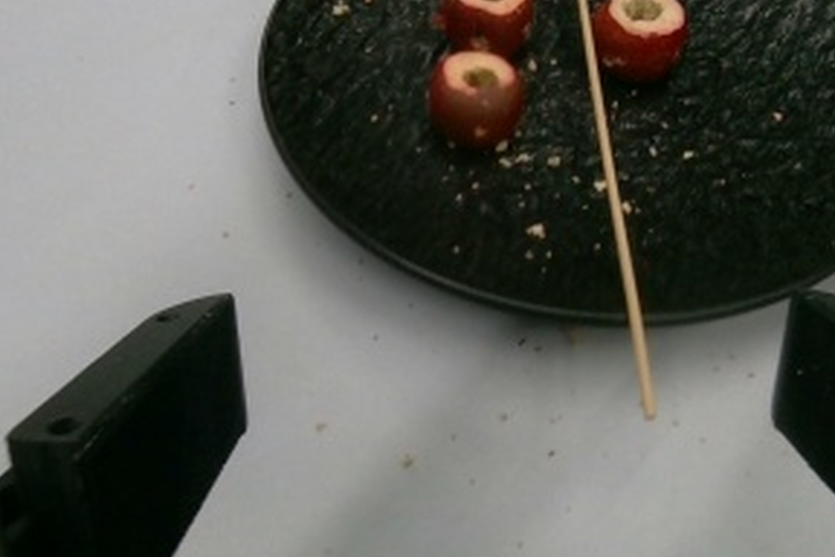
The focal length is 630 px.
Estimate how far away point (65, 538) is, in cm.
6.2
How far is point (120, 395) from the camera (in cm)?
6.7
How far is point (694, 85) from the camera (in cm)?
21.1
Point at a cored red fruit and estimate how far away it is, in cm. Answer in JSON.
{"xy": [642, 15], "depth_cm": 21.0}
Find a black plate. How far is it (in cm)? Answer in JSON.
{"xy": [769, 146], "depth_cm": 19.4}
